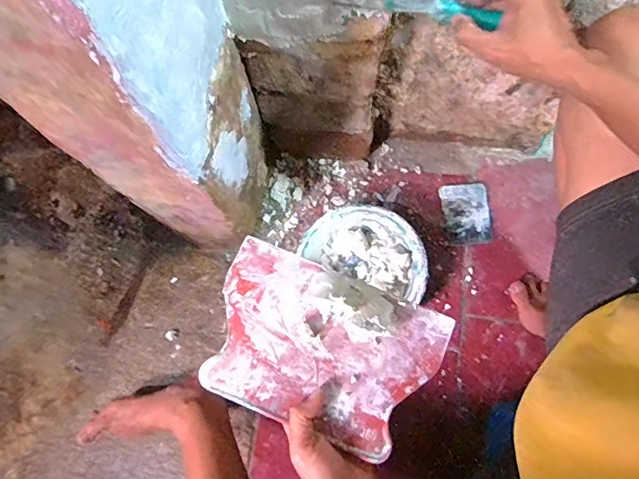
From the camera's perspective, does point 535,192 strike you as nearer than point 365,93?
No

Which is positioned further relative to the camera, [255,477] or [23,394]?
[23,394]

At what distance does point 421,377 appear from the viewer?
1.345ft

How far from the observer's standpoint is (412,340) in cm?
42.2

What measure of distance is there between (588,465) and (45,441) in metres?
0.77

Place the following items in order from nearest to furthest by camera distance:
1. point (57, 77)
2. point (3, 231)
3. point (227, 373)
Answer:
point (57, 77) → point (227, 373) → point (3, 231)

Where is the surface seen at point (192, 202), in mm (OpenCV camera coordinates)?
(-158, -46, 579)

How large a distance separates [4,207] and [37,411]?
39.6 centimetres

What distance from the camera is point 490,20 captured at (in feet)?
1.39

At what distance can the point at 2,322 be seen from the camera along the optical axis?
0.84 m

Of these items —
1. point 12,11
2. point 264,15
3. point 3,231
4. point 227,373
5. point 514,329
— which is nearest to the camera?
point 12,11

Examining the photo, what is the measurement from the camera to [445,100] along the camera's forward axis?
0.69 m

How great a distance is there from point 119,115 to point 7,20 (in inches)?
4.40

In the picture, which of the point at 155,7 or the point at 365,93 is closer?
the point at 155,7

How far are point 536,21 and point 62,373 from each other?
836mm

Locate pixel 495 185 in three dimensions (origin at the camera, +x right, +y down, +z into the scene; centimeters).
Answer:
(30.3, -9.3, 79.7)

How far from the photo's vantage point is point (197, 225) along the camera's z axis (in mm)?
675

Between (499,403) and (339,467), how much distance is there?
41.2 cm

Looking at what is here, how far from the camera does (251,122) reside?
2.186 feet

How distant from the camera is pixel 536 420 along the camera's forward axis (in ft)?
1.32

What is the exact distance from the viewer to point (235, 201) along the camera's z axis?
0.65 meters

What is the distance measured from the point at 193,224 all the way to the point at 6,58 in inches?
14.41

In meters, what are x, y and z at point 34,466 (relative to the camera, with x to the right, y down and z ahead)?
(-0.447, 0.357, 0.727)
